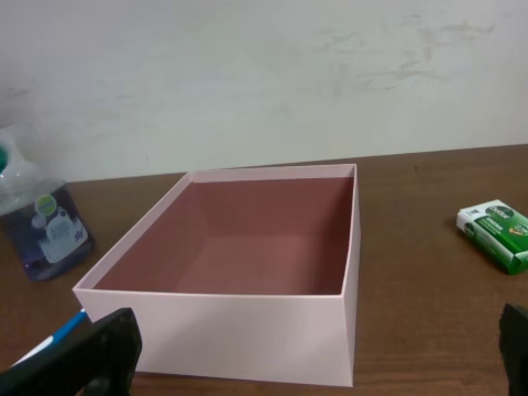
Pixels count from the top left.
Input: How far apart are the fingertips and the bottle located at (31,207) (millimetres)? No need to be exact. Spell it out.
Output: four hundred twenty-nine millimetres
